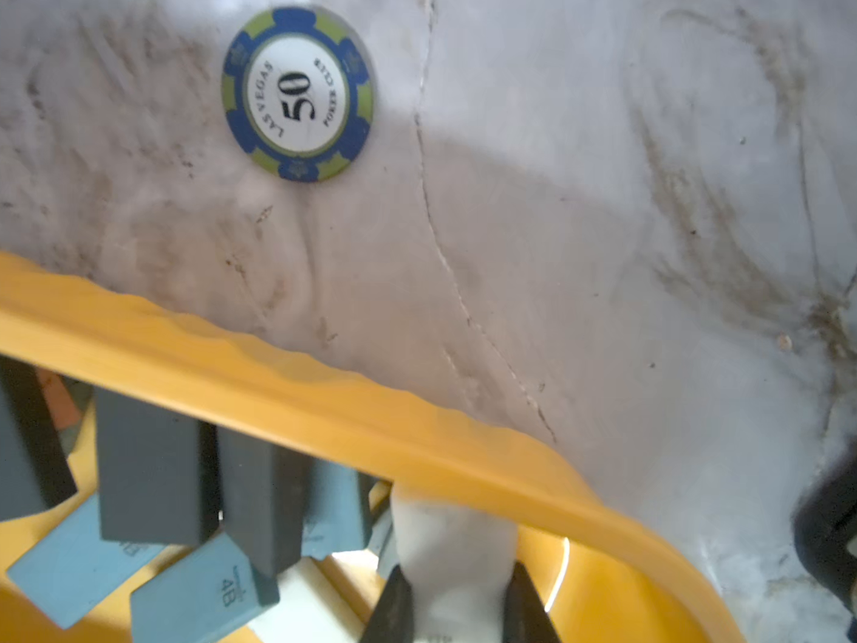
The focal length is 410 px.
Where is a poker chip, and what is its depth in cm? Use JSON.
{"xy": [295, 82], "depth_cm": 10.9}
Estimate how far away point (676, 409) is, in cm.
13.2
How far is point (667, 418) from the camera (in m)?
0.132
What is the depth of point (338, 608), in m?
0.131
